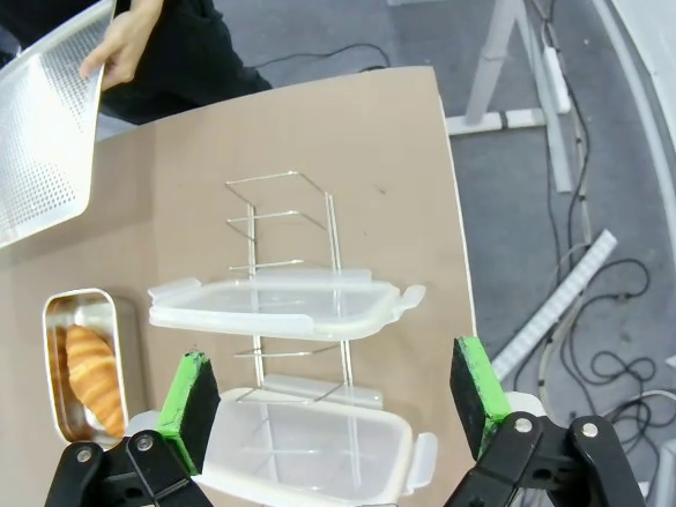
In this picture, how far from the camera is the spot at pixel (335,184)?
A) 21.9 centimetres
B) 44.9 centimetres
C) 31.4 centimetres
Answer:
B)
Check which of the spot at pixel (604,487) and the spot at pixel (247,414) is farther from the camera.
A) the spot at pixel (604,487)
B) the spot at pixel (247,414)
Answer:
B)
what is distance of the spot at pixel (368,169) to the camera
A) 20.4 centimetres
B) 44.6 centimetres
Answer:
B)
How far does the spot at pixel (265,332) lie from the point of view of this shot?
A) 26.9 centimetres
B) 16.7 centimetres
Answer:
A)
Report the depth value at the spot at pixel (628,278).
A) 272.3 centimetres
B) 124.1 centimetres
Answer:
B)
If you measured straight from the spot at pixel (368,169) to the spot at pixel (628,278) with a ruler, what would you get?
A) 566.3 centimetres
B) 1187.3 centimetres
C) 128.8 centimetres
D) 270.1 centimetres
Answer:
C)
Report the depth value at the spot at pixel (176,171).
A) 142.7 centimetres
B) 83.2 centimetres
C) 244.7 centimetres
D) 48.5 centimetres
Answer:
D)
